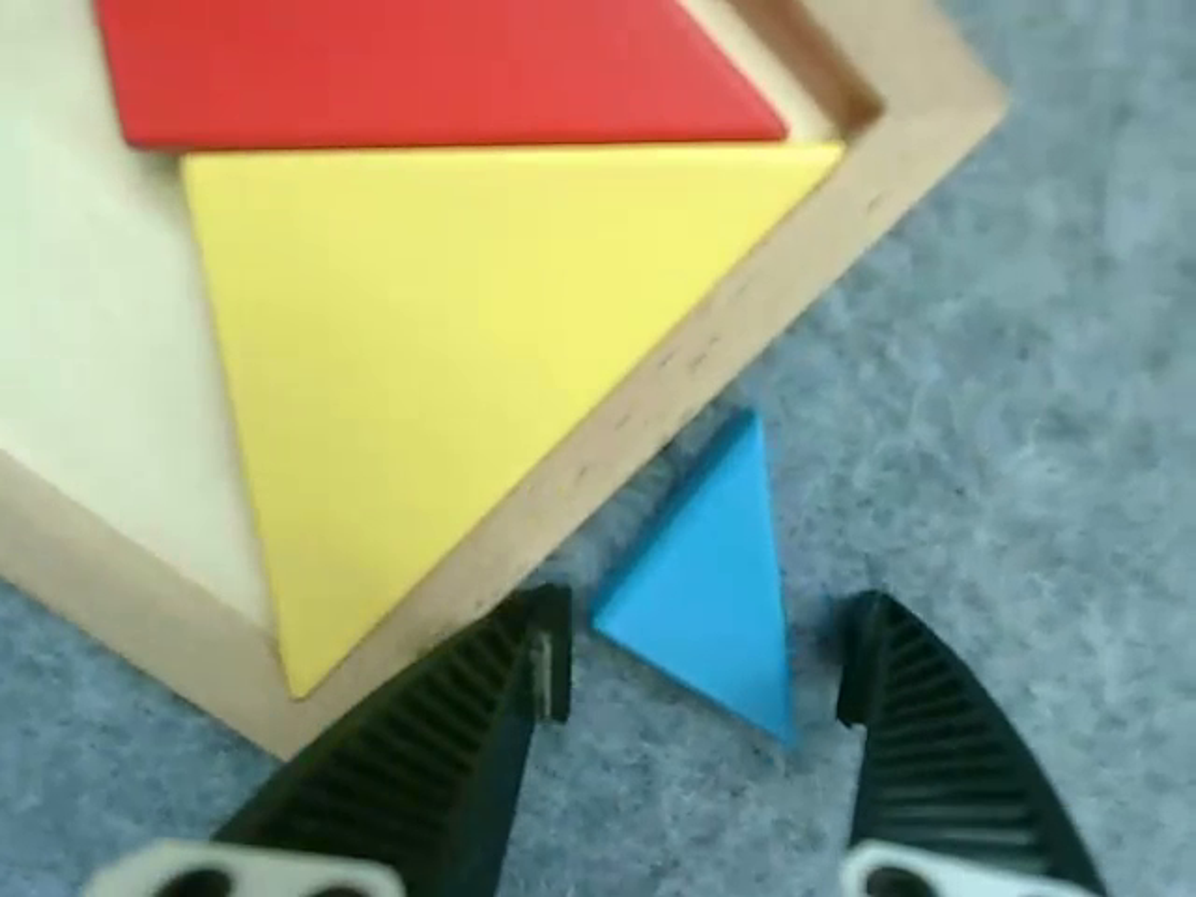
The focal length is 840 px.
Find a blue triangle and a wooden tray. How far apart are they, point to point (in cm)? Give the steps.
Blue triangle: at (711, 570), depth ≈ 10.4 cm
Wooden tray: at (896, 148), depth ≈ 8.5 cm
Offset in the image plane ≈ 4.8 cm
Depth offset = 10.4 − 8.5 = 1.9 cm
Straight-line distance = √(offset in the image plane² + depth offset²) = √(4.8² + 1.9²) = 5.2 cm
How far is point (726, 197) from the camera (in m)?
0.087
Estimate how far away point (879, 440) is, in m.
0.106
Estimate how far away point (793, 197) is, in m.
0.087
